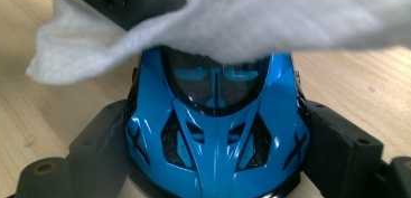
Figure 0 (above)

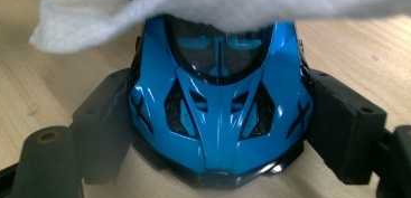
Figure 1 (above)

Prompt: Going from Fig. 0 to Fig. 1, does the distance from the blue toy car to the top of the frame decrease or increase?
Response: decrease

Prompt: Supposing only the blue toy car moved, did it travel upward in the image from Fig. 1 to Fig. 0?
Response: no

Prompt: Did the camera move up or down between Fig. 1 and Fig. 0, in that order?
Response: up

